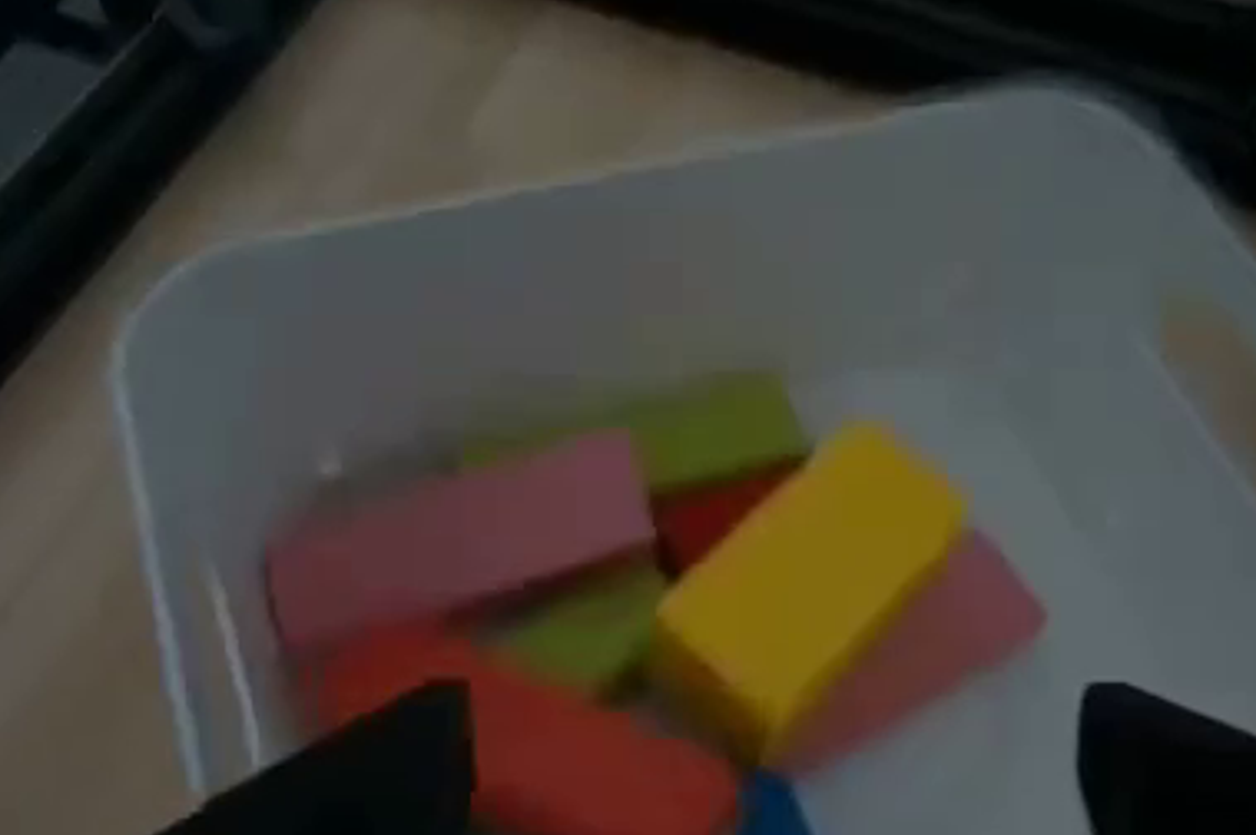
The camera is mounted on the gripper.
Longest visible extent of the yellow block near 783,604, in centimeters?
6.1 cm
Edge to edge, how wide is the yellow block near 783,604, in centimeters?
2.9 cm
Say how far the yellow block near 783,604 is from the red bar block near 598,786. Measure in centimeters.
4.2 cm
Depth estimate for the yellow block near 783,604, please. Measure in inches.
7.0 in
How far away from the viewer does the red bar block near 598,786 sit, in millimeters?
168 mm
